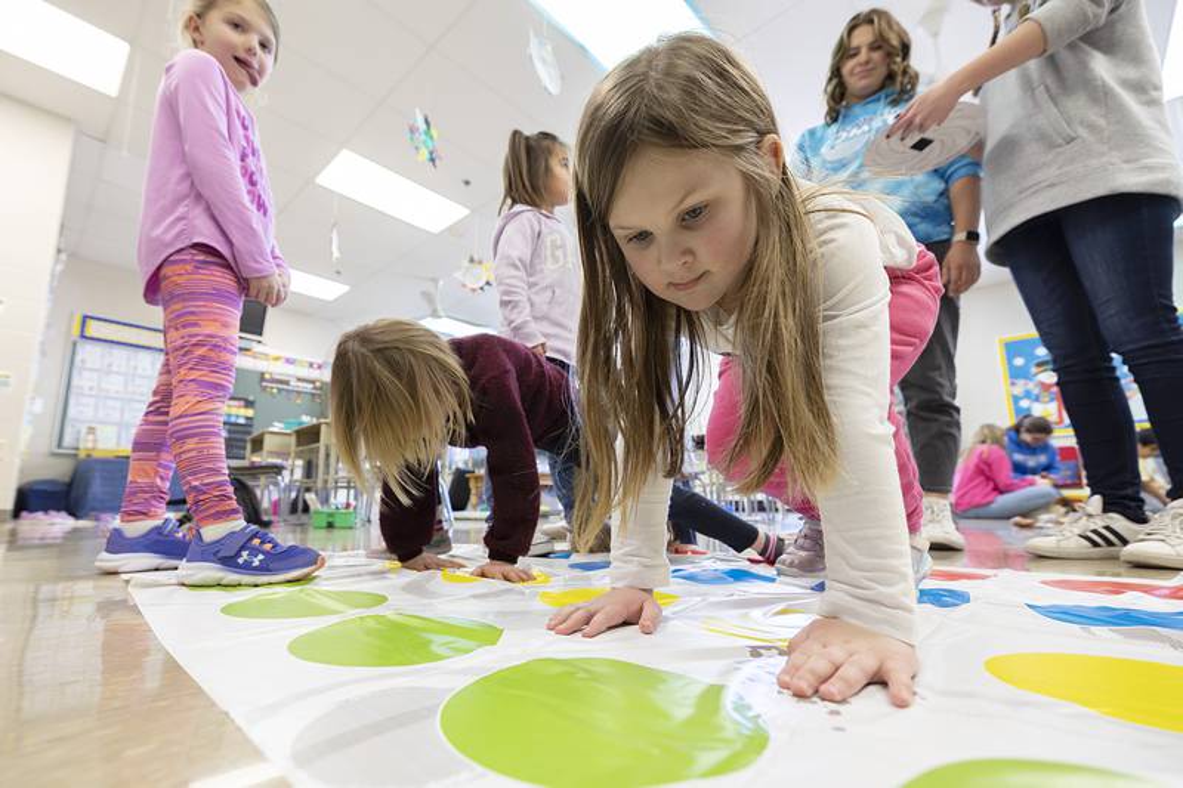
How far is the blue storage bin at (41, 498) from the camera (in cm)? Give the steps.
Edges: (14, 500), (69, 494)
True span ≈ 34.6 cm
Span in the image = √((69 − 14)² + (500 − 494)²) = 55 px
Focal length ≈ 550 px
Depth = focal length × true span ÷ span in the image = 550 × 34.6 ÷ 55 = 346.0 cm
